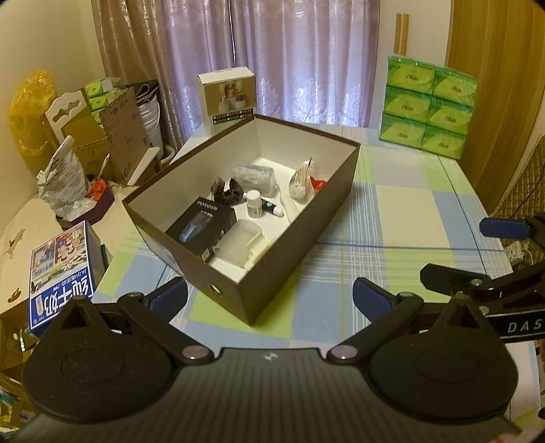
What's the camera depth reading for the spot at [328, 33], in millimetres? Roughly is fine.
1143 millimeters
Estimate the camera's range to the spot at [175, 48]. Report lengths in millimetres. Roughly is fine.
1265 millimeters
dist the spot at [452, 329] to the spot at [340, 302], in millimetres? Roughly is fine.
309 millimeters
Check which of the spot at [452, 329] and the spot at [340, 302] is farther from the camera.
The spot at [340, 302]
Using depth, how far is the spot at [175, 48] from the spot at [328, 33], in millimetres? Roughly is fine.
941 millimeters
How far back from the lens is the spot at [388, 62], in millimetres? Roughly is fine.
522 millimeters
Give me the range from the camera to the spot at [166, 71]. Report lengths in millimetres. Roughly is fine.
1338 millimeters
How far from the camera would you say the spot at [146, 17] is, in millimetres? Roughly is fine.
1081 millimeters
